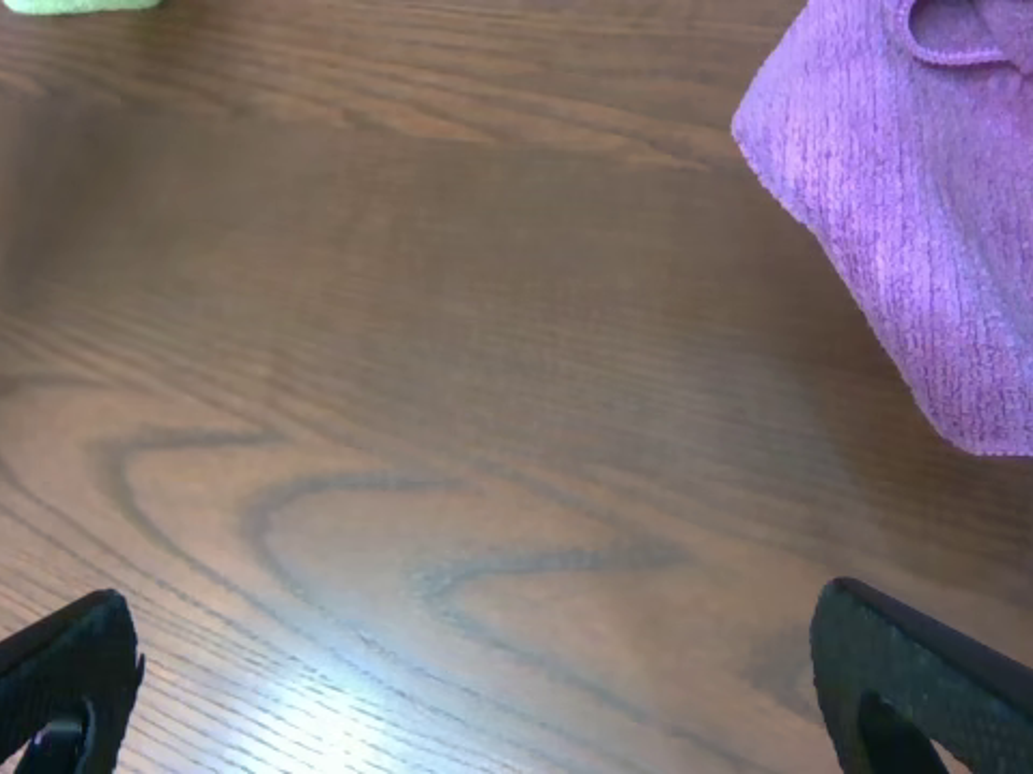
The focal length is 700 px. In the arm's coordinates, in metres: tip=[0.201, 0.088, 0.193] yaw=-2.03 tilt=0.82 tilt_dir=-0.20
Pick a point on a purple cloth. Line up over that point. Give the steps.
Purple cloth: pixel (911, 140)
Spot straight below the gripper: (592, 644)
Error right in the image ≈ 0.129 m
Error up in the image ≈ 0.170 m
Image right, in the arm's axes = (cos(yaw), sin(yaw)) = (cos(-2.03), sin(-2.03)) = (-0.443, -0.896)
Image up, in the arm's axes = (-sin(yaw), cos(yaw)) = (0.896, -0.443)
Move = error right · image right + error up · image up = 0.129 · (-0.443, -0.896) + 0.170 · (0.896, -0.443) = (0.095, -0.191) m
Target = tip + move = (0.201, 0.088) + (0.095, -0.191) = (0.296, -0.103) m
Length of the move = √(0.095² + (-0.191)²) = 0.213 m
Lined up to begin with (within 0.02 m)? 0.213 ≥ 0.02, so no
